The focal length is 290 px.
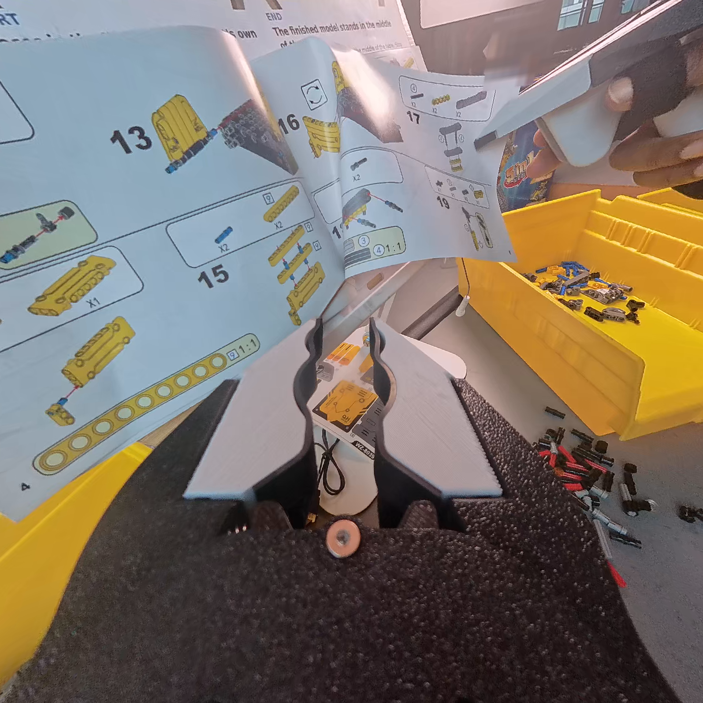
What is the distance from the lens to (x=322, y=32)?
0.19m

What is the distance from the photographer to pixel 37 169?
0.10 meters

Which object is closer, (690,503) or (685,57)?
(685,57)

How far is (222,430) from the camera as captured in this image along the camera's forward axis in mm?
77

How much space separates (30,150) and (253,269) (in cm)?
7.8

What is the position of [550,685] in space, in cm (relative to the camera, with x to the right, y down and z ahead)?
(2.5, 4.3, 3.8)

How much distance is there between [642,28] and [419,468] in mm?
239

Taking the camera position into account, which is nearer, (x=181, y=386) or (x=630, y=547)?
(x=181, y=386)

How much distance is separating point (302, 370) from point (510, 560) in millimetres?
71

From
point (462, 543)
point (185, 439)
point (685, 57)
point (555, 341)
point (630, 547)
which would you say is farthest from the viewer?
point (555, 341)

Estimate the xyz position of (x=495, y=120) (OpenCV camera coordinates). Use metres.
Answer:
(0.097, -0.155, 0.198)

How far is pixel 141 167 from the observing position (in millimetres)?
114

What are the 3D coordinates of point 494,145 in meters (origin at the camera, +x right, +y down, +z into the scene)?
(0.101, -0.145, 0.208)

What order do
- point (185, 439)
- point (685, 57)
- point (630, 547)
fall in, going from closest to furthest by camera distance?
point (185, 439) < point (685, 57) < point (630, 547)

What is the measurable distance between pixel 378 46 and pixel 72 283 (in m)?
0.26

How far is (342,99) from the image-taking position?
150 millimetres

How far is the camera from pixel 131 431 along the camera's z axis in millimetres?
119

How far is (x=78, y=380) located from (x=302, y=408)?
9.0 centimetres

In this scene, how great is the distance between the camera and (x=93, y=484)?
22.8 centimetres

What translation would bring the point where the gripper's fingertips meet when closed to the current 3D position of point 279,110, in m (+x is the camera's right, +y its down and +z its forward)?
(-0.038, -0.111, 0.001)

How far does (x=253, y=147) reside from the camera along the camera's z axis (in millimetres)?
138

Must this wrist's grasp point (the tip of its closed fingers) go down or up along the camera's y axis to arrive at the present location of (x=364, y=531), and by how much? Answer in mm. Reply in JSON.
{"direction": "down", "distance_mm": 47}

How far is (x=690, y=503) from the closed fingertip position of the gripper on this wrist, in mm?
284

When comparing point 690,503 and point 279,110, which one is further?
point 690,503

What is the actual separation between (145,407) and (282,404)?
0.07 m

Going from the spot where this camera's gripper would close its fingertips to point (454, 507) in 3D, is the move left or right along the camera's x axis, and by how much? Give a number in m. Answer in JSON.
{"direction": "right", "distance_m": 0.022}

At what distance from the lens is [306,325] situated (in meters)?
0.12
